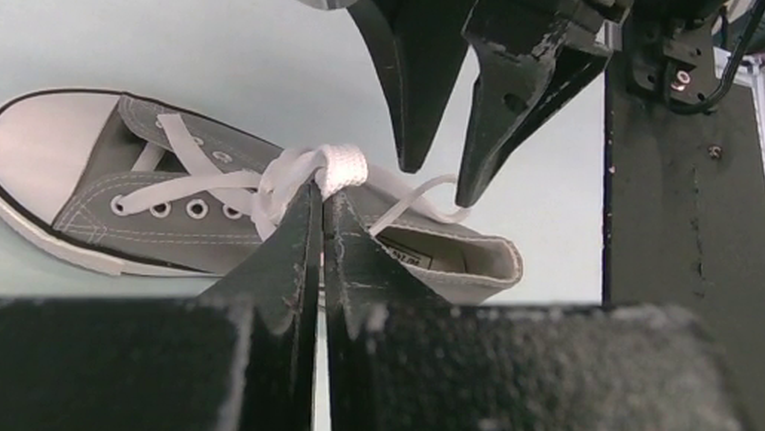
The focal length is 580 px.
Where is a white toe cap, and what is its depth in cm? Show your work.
Pixel: (42, 138)
Edge pixels: (11, 197), (64, 92)
Apparent size = √((64 - 11)² + (197 - 92)²) = 118 px
Physical size ≈ 5.5 cm
Depth = focal length · physical size / apparent size = 580 · 5.5 / 118 = 27.0 cm
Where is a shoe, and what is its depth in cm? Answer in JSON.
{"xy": [124, 183], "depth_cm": 25.3}
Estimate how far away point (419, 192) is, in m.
0.280
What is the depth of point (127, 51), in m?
0.337
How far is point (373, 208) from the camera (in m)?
0.270
